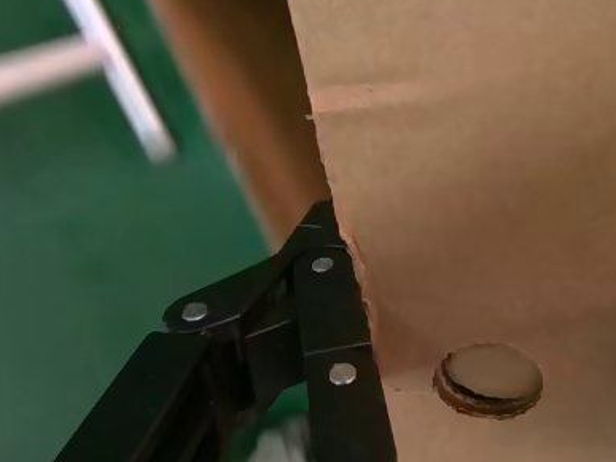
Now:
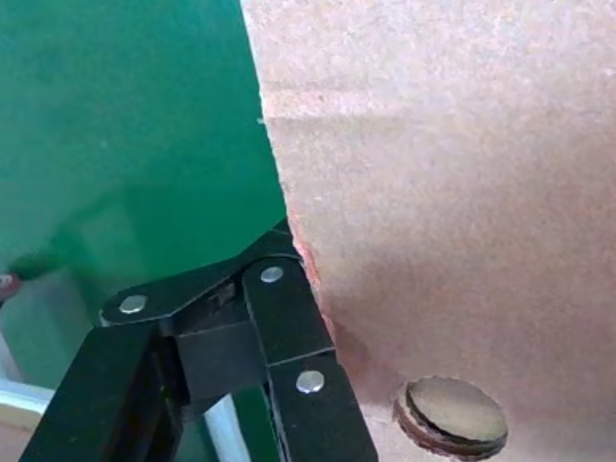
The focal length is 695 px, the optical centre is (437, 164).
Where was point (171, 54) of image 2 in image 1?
[193, 215]
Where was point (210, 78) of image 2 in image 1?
[229, 226]
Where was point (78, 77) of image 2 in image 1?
[125, 255]
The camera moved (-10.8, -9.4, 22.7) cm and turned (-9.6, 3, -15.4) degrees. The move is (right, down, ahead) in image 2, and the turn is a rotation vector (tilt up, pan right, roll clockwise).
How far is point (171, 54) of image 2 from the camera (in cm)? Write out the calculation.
Same point in image 1: (193, 215)
Lens distortion: small
Without the rotation = (193, 215) rotated by (9.6, -3, 15.4) degrees = (160, 26)
Parallax in y = 26 - 54 = -28 px
Pixels from centre = 26 - 164 = -138 px
Depth = (focal length * move down - pixels from centre * move ahead) / parallax = (695 * (-9.4) - (-138) * 22.7) / (-28) = (-6533 - (-3132.6)) / (-28) = -3400.4 / (-28) = 121.4 cm
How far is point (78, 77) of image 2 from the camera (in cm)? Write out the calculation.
Same point in image 1: (125, 255)
Lens distortion: small
Without the rotation = (125, 255) rotated by (9.6, -3, 15.4) degrees = (82, 47)
Parallax in y = 47 - 77 = -30 px
Pixels from centre = 47 - 164 = -117 px
Depth = (focal length * move down - pixels from centre * move ahead) / parallax = (695 * (-9.4) - (-117) * 22.7) / (-30) = (-6533 - (-2655.9)) / (-30) = -3877.1 / (-30) = 129.2 cm
